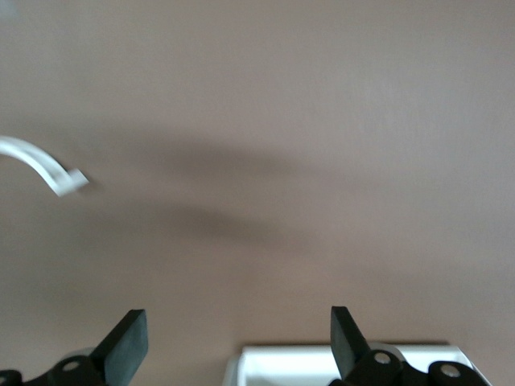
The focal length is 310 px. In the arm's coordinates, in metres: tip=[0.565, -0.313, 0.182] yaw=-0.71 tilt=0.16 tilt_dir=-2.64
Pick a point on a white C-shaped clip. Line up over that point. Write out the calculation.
White C-shaped clip: pixel (63, 181)
Where the gripper would land: (260, 212)
Offset right in the image ≈ -0.216 m
Offset up in the image ≈ 0.038 m
Image right, in the arm's axes = (cos(yaw), sin(yaw)) = (cos(-0.71), sin(-0.71)) = (0.758, -0.652)
Image up, in the arm's axes = (-sin(yaw), cos(yaw)) = (0.652, 0.758)
Move = offset right × image right + offset up × image up = -0.216 × (0.758, -0.652) + 0.038 × (0.652, 0.758) = (-0.139, 0.170) m
Target = tip + move = (0.565, -0.313) + (-0.139, 0.170) = (0.426, -0.143) m
Distance to move = √((-0.139)² + 0.170²) = 0.220 m
Lined up before moving (within 0.02 m)? 0.220 ≥ 0.02, so no
